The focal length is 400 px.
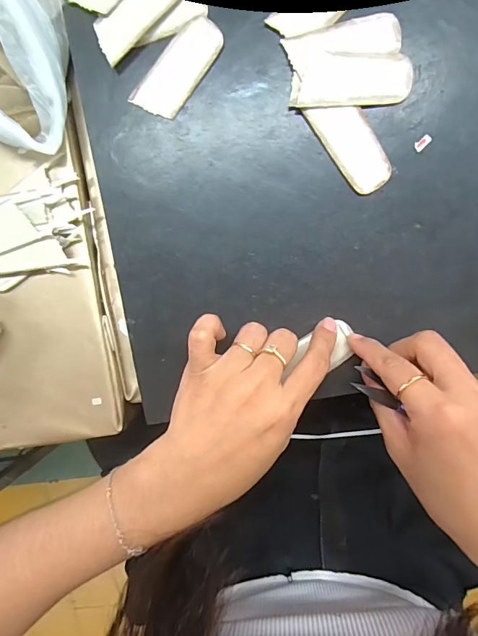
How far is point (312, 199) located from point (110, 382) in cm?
20.9

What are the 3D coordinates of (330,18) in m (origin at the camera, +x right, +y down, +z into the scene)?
(0.060, -0.195, 0.263)

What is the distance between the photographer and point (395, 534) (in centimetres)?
34.3

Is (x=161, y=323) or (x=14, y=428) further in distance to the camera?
(x=14, y=428)

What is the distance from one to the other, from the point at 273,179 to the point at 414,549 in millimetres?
323

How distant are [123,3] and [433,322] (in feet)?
0.991

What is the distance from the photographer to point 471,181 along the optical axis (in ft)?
0.872

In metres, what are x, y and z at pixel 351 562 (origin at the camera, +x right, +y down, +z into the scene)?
(0.089, 0.195, 0.321)

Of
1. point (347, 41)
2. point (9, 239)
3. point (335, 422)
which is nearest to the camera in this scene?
point (347, 41)

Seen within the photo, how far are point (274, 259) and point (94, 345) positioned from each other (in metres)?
0.157

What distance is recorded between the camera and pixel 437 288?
277 mm

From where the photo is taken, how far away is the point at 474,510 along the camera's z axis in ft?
0.704

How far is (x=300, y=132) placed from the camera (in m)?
0.275

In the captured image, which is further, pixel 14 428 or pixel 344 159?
pixel 14 428

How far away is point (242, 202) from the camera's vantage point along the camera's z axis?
0.280 metres

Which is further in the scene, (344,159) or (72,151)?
(72,151)

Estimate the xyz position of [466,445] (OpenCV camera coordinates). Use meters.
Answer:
(0.119, 0.067, 0.211)

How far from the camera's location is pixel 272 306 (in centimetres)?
29.1

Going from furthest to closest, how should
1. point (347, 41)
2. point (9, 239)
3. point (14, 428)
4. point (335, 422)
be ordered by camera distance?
point (335, 422), point (14, 428), point (9, 239), point (347, 41)

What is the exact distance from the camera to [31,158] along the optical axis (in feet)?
1.004

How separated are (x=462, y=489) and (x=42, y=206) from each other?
1.074ft

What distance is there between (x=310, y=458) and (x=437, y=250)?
21.0 centimetres

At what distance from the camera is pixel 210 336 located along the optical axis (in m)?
0.243
